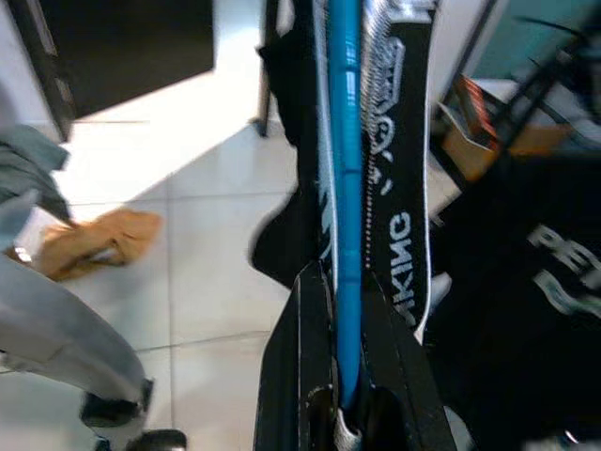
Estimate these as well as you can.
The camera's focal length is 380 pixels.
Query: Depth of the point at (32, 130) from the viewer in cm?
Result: 84.8 cm.
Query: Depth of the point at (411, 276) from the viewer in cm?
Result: 12.5 cm.
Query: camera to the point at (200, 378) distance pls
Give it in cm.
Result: 90.9 cm.
